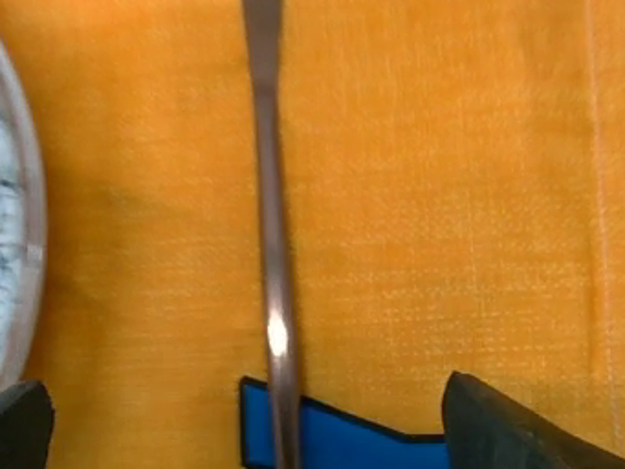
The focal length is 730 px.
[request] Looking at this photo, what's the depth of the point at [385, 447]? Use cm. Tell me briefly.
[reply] The point at [385, 447] lies at roughly 18.9 centimetres from the camera.
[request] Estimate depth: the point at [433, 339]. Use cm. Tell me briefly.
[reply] Seen from the camera, the point at [433, 339] lies at a depth of 19.2 centimetres.
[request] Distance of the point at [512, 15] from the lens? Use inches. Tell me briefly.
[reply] The point at [512, 15] is at a depth of 8.1 inches.
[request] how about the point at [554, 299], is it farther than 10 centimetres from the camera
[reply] Yes.
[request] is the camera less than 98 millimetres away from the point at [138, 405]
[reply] No.
